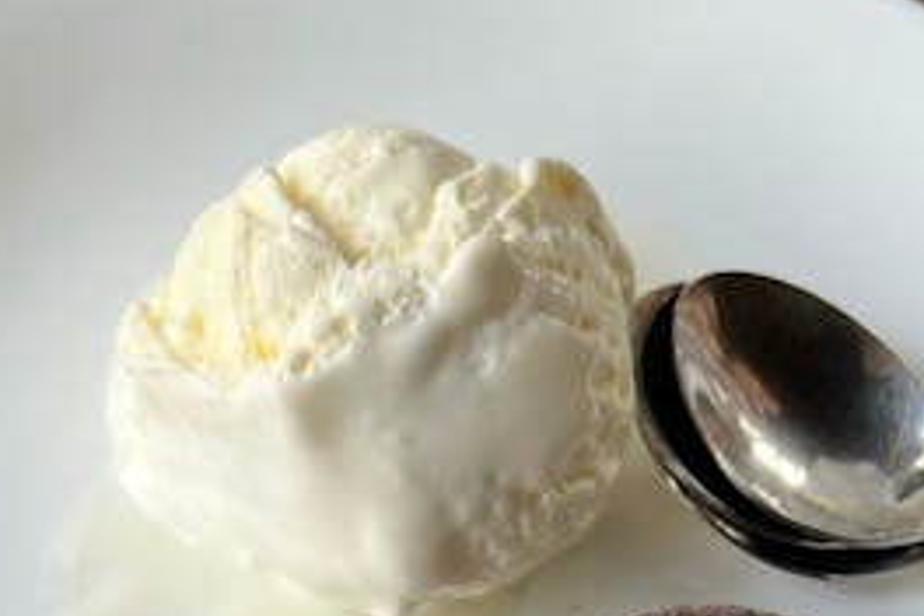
From where the picture was taken, the vanilla ice cream scoop is about 0.450m away.
From the viewpoint of this photo, the point at (481,71) is 0.505m away.
distance from the vanilla ice cream scoop seen at (383,369) to the point at (120,243) is roughly 0.070m
